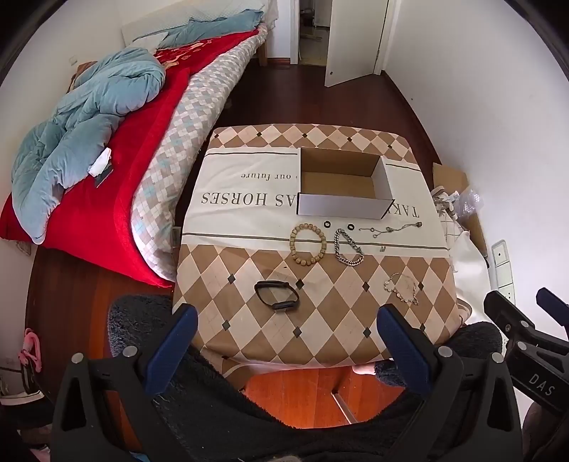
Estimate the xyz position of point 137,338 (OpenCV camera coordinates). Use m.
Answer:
(-0.238, 0.156, 0.264)

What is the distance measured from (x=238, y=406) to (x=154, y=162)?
576mm

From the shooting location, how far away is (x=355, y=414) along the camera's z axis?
0.604 m

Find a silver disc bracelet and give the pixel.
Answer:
(401, 287)

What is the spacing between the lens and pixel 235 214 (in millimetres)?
432

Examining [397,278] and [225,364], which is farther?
[397,278]

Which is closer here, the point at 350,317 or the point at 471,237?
the point at 350,317

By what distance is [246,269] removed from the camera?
1.263 feet

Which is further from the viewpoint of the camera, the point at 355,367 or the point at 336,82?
the point at 336,82

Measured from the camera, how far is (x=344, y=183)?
462 millimetres

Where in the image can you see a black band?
(277, 295)

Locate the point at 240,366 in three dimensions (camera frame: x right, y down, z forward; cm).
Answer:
(-8.1, 22.6, 34.2)

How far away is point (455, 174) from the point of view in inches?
30.06

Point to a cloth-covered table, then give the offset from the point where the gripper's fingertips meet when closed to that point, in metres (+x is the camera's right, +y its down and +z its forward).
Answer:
(249, 338), offset (-0.061, 0.127, 0.204)

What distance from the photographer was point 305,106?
1.317 metres

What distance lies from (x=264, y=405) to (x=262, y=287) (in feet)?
1.901

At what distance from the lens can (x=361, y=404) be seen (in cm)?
62.2

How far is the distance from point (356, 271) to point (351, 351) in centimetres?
14.4

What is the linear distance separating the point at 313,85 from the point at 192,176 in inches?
58.60

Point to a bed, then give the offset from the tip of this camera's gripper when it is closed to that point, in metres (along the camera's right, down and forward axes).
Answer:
(131, 154), offset (-0.419, -0.270, 0.319)

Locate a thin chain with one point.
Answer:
[389, 229]

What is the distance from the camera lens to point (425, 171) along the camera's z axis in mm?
1087

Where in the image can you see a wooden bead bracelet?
(307, 244)
